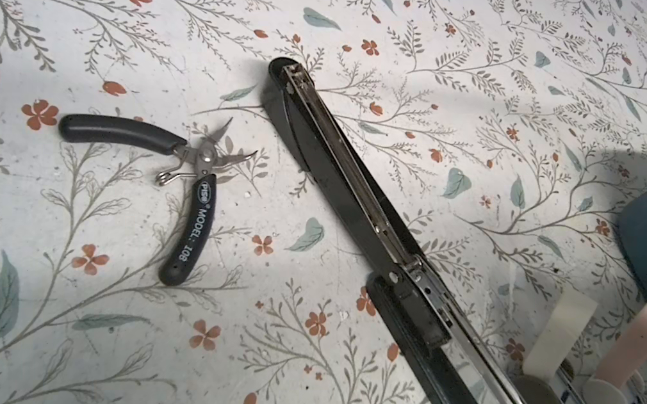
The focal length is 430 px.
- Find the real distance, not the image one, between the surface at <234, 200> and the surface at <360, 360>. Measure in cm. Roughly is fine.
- 11 cm.
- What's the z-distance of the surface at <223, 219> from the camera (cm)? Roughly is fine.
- 24 cm.
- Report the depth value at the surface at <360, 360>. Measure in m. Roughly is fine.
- 0.23 m.
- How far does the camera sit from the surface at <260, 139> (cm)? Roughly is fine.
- 27 cm.
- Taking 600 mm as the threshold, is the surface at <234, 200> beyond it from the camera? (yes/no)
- No.
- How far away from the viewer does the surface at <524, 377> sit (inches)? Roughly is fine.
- 10 in.
